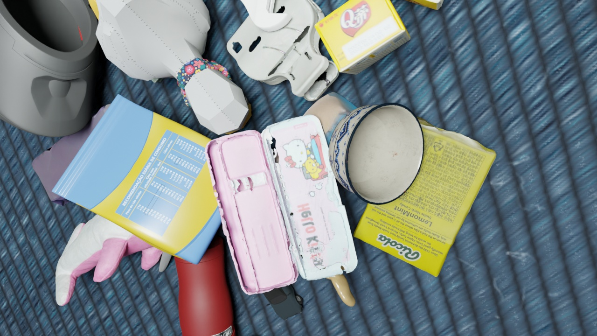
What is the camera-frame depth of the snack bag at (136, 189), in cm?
57.7
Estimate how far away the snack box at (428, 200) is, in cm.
55.7
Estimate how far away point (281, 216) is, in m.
0.512
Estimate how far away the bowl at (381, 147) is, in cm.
50.1
